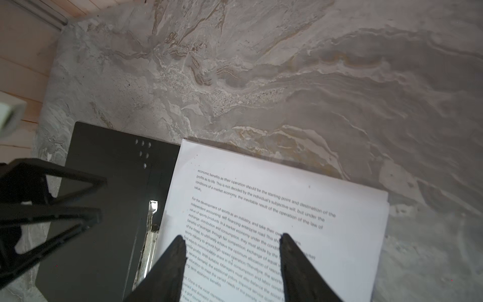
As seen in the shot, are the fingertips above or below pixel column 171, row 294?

Above.

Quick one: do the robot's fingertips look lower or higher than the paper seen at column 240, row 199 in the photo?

Lower.

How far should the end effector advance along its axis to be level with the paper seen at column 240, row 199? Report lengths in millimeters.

79 millimeters.

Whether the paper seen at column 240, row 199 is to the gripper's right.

Yes.

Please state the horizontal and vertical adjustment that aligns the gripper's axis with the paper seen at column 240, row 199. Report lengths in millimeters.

Right by 12 millimeters, down by 42 millimeters.

